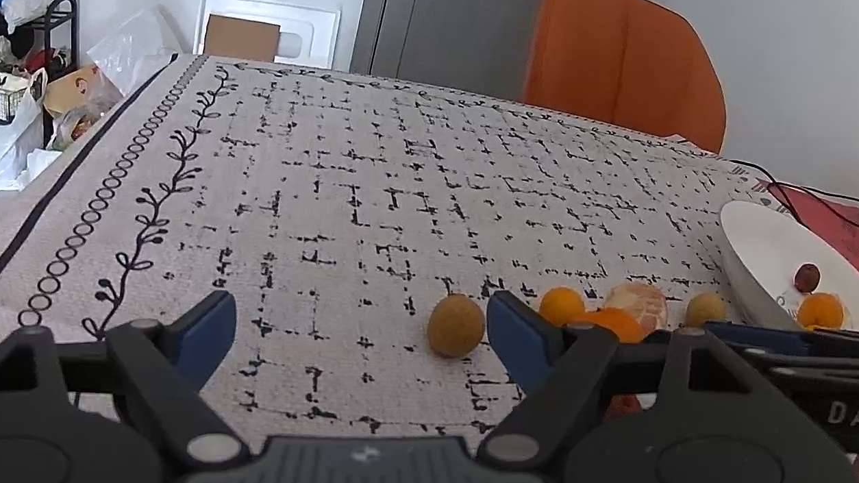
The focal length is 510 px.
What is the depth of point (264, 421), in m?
0.17
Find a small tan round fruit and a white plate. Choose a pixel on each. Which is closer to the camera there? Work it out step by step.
Small tan round fruit: pixel (455, 327), depth ≈ 20.6 cm
White plate: pixel (766, 244), depth ≈ 33.3 cm
Compare the depths: 20.6 < 33.3
Closer to the camera: small tan round fruit
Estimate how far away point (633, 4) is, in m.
0.80
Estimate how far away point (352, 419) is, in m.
0.17
